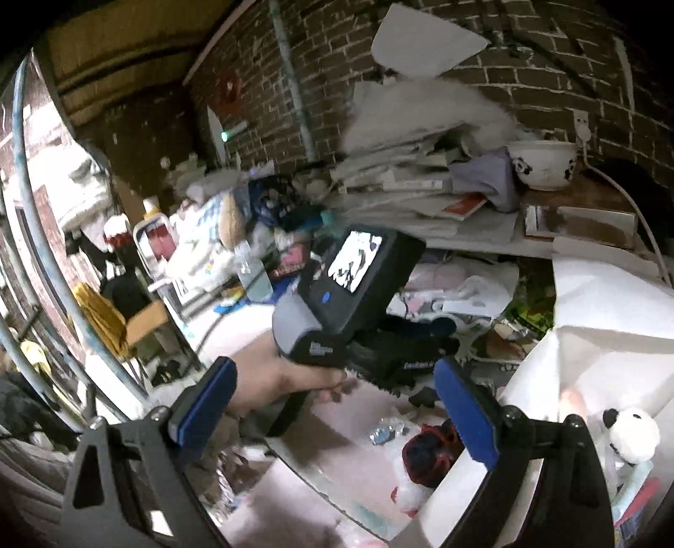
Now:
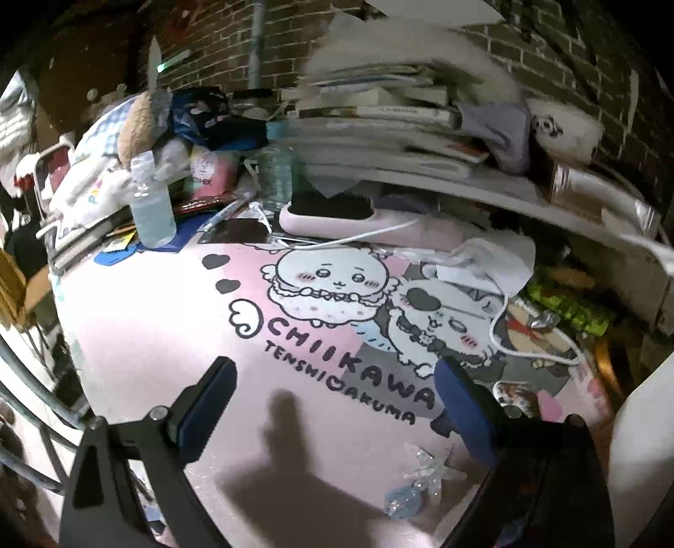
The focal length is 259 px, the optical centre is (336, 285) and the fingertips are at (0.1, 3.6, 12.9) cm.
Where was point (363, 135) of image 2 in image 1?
[388, 209]
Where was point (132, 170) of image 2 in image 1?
[236, 254]
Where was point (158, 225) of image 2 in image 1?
[260, 287]
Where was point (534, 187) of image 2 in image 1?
[514, 225]
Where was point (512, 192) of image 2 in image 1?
[489, 238]
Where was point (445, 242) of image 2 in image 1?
[451, 282]
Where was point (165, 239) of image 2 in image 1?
[266, 296]
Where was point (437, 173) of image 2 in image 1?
[437, 233]
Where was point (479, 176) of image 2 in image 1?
[465, 231]
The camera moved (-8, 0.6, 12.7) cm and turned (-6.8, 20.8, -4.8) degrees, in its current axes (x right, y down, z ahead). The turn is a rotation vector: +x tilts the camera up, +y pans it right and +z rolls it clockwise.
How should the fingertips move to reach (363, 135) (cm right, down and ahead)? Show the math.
Match in image 1: (388, 209)
Lens distortion: large, but it mostly cancels out here
Without the rotation = (388, 209) rotated by (6.8, -20.8, 4.8) degrees = (301, 176)
Parallax in x = 301 - 363 = -62 px
Pixels from centre = 301 - 336 = -35 px
Depth = (focal length × move right - pixels from centre × move ahead) / parallax = (259 × (-8) - (-35) × 12.7) / (-62) = (-2072 - (-444.5)) / (-62) = -1627.5 / (-62) = 26.2 cm
Right of the camera ≈ 3.1 cm
Down from the camera ≈ -17.3 cm
From the fingertips = (right, down, depth) - fingertips = (3.1, -17.3, 26.2) - (0.1, 3.6, 12.9) = (3.0, -20.9, 13.3) cm
Between the fingers? no
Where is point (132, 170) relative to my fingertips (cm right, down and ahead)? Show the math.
Match in image 1: (236, 254)
Lens distortion: too large to triangulate
Estimated depth ≈ 18.3 cm
Right of the camera ≈ -20.9 cm
Down from the camera ≈ -11.8 cm
From the fingertips = (right, down, depth) - fingertips = (-20.9, -11.8, 18.3) - (0.1, 3.6, 12.9) = (-21.0, -15.4, 5.4) cm
Between the fingers? no
